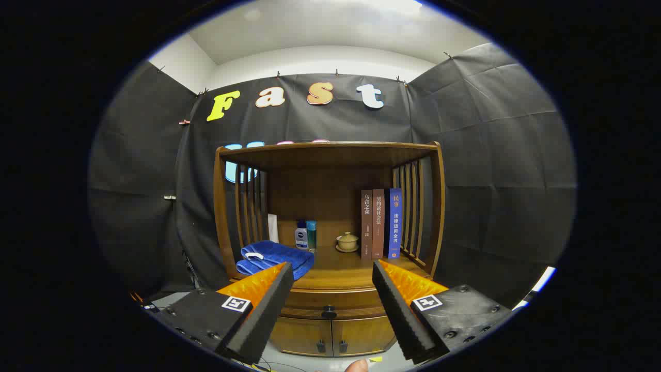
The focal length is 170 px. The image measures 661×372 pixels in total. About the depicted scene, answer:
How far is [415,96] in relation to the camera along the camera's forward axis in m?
1.054

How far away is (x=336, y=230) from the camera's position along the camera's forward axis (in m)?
0.681

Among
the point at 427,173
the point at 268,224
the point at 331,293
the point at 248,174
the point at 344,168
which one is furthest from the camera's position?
the point at 427,173

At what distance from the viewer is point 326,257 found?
54.9cm

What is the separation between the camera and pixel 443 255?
81.5cm

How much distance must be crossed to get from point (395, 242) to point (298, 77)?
148.7 cm

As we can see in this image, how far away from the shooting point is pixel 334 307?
328 mm

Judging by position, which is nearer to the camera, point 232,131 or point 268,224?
point 268,224

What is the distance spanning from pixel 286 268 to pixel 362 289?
11.74 inches

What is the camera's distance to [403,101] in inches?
43.70

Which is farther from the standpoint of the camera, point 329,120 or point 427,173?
point 329,120

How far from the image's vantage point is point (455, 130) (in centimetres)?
76.8

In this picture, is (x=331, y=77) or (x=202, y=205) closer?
(x=202, y=205)

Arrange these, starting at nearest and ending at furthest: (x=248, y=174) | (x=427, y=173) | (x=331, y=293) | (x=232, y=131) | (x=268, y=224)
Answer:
(x=331, y=293), (x=248, y=174), (x=268, y=224), (x=427, y=173), (x=232, y=131)

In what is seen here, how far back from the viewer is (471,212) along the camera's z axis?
0.672 meters

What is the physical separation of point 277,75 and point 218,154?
4.202ft

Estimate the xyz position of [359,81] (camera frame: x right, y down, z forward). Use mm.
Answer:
(201, -1052, 1100)

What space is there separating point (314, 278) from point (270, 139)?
3.271 feet

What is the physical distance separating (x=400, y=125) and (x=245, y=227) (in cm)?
120.3

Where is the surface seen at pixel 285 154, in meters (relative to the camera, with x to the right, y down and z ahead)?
(-0.123, -0.111, 0.402)

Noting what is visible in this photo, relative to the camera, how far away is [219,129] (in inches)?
38.48

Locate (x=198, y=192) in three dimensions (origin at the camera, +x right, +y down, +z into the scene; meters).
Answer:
(-1.005, -0.004, 0.949)

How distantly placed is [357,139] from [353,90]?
506 mm
